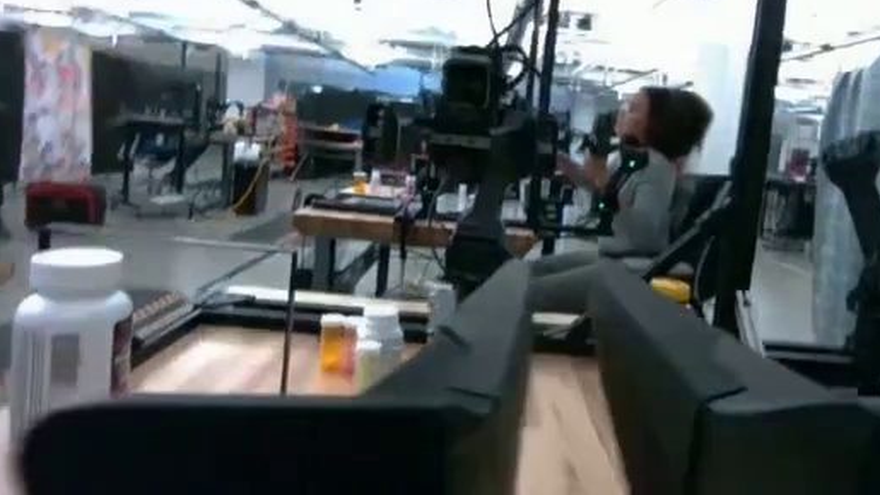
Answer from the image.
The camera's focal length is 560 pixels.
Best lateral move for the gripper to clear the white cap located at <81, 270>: right.
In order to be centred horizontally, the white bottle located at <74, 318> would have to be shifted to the right.
